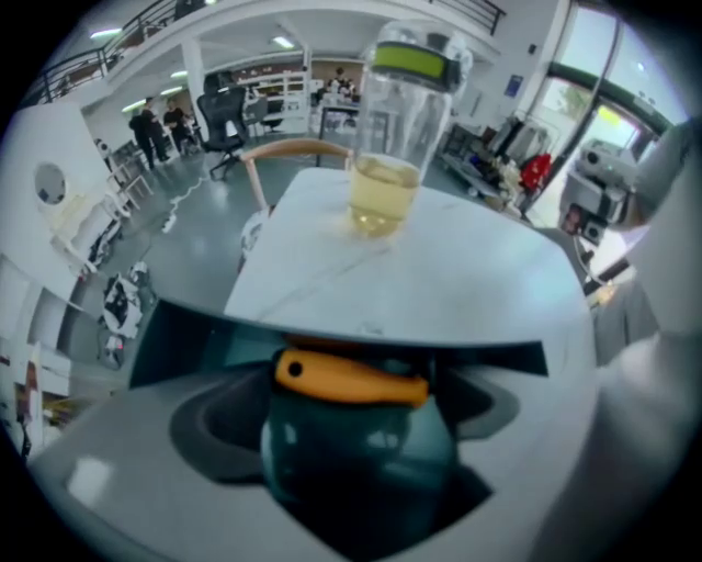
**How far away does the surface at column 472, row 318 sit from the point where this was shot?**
The surface at column 472, row 318 sits about 13.4 centimeters away.

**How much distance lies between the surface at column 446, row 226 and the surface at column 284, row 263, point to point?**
approx 20.7 centimeters

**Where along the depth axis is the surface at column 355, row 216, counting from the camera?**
Its depth is about 16.2 centimeters.

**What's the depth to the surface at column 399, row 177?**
It's roughly 11.7 centimeters from the lens.

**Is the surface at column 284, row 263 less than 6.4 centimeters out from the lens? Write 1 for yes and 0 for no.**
0

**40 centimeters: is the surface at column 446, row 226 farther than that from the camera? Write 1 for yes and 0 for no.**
0

